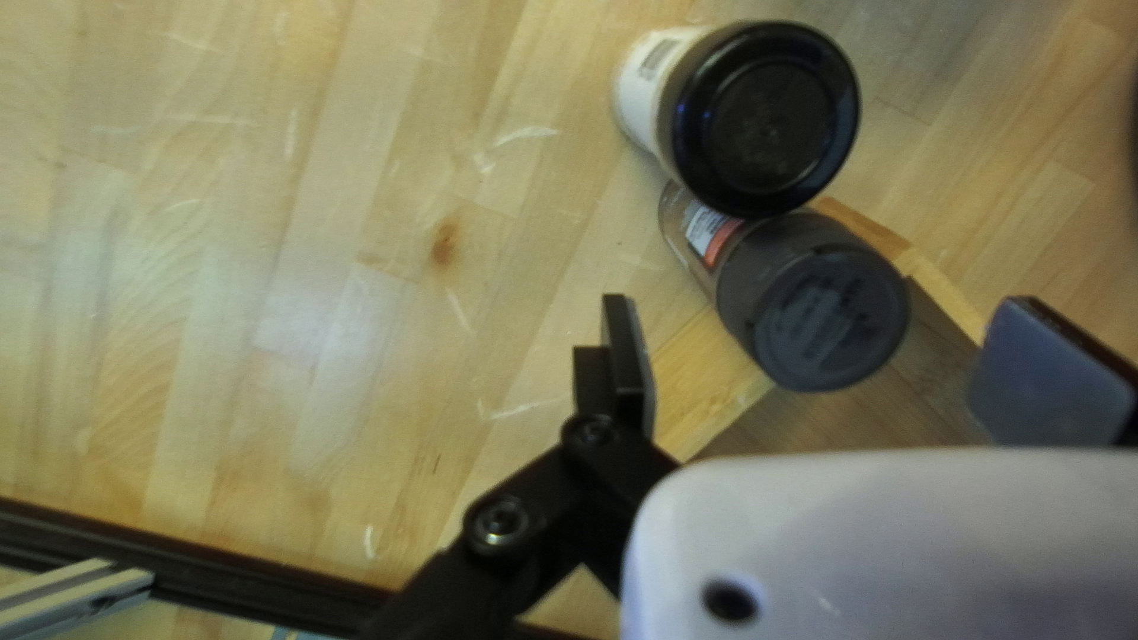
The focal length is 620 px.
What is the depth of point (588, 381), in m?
0.141
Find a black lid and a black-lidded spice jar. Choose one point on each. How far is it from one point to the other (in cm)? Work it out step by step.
Black lid: at (760, 123), depth ≈ 14.3 cm
Black-lidded spice jar: at (808, 294), depth ≈ 15.5 cm
Gap across the image ≈ 4.2 cm
Depth gap = 15.5 − 14.3 = 1.2 cm
Distance = √(gap across the image² + depth gap²) = √(4.2² + 1.2²) = 4.4 cm
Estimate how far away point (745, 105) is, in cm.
14.1
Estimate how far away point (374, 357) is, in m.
0.279
